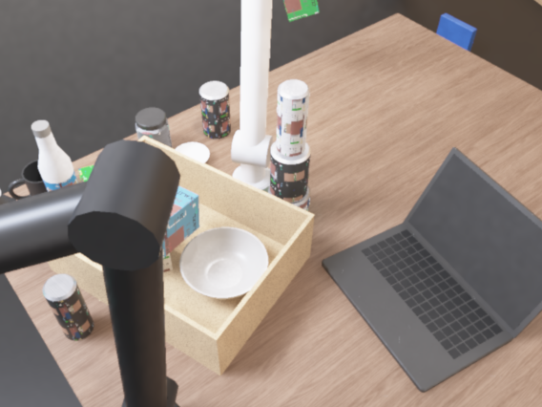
1. what depth is the can at <215, 110> at
1: 125.7 cm
2: 59.3 cm
3: 266.6 cm
1
2. Estimate how far the can at <215, 110> lies from the bowl at <223, 263> in the physical scene.
1: 37.4 cm
2: 63.6 cm
3: 22.0 cm
1
3. Depth-wise, the bowl at <223, 263> or the point at <417, 383>: which comes first?
1: the point at <417, 383>
2: the bowl at <223, 263>
1
4. Does the point at <320, 332> fall at a range of less than 200 cm from the camera?
1: No
2: Yes
2
5. Estimate the camera's range to the point at <415, 280>.
1: 53.8 cm
2: 202.2 cm
3: 104.3 cm
4: 27.7 cm
3
6. Give me the range from the camera to the point at <320, 278>.
1: 151.4 cm
2: 105.8 cm
3: 73.9 cm
2
7. From the camera, how far is the point at <48, 152>?
1: 393.5 cm
2: 160.0 cm
3: 250.9 cm
4: 102.0 cm
4
